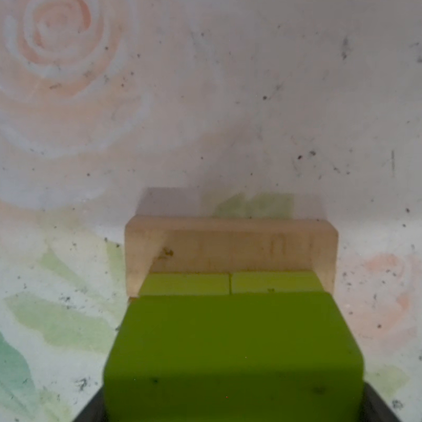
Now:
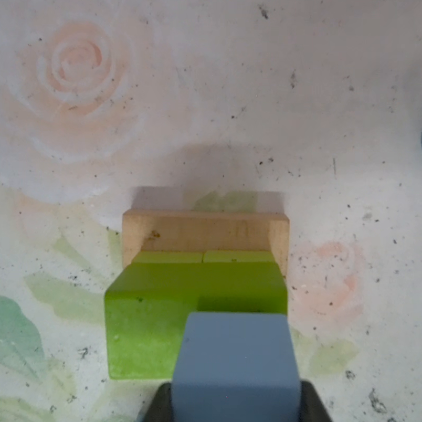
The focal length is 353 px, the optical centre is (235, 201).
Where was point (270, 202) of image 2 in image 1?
[310, 206]
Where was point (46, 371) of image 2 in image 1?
[38, 405]
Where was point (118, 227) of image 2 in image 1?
[120, 239]
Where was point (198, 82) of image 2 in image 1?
[219, 51]
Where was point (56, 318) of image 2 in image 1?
[47, 346]
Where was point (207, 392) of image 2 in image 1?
moved
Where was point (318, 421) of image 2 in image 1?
on the gripper
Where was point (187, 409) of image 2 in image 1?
moved
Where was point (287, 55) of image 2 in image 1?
[339, 15]
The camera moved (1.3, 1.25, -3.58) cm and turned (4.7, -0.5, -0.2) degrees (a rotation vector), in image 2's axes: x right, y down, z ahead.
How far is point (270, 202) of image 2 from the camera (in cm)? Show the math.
In image 1: (310, 206)
Lens distortion: small
Corrected for the turn = (310, 206) rotated by (-4.7, 0.5, 0.2) degrees = (314, 235)
Parallax in x = 314 - 270 = 44 px
Pixels from centre = 314 - 235 = 79 px
Depth = (focal length * move right - pixels from centre * move ahead) / parallax = (353 * 1.3 - 79 * (-3.58)) / 44 = (458.9 - (-282.82)) / 44 = 741.72 / 44 = 16.9 cm
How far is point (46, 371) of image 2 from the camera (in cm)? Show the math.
In image 1: (38, 405)
Lens distortion: small, but non-square pixels can throw off triangulation
Estimated depth ~ 18.2 cm
